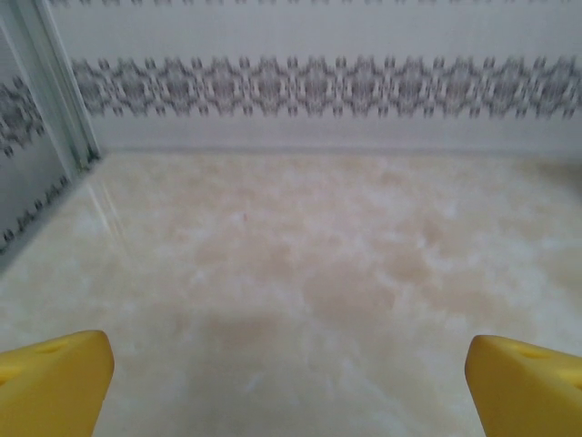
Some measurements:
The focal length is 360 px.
<question>Which is farther away in this picture, point 374,423 or point 41,53?</question>
<answer>point 41,53</answer>
<question>If I'm looking through this camera, how far away is point 88,15? I need it in cm.</question>
<answer>~41.9 cm</answer>
<question>From this vantage point, how far off is point 316,235? I need it in cm.</question>
<answer>~34.1 cm</answer>
<question>Would you say point 220,86 is behind point 402,208, depth-wise, from the camera's view? Yes or no?</question>
<answer>yes</answer>
<question>How far is point 233,14 from me, looking through this camera? I need it in cm.</question>
<answer>~41.3 cm</answer>
<question>What is the direct line distance between point 88,15 and point 233,14? I need it in cm.</question>
<answer>~17.2 cm</answer>
